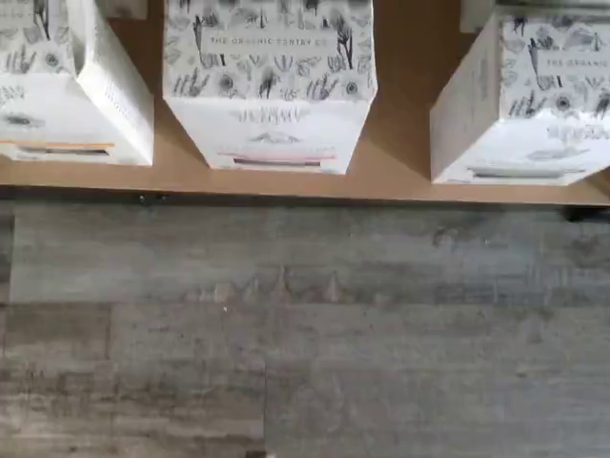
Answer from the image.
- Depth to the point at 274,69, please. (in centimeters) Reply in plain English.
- The camera is separated from the point at 274,69 by 32.6 centimetres.
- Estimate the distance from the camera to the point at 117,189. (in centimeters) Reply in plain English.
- Relative to the camera, the point at 117,189 sits at a depth of 51.0 centimetres.
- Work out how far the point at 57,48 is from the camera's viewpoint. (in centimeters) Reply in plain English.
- The z-distance from the camera to the point at 57,48 is 32.1 centimetres.
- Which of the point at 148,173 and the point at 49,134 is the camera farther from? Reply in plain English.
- Of the point at 148,173 and the point at 49,134, the one sitting further away is the point at 148,173.
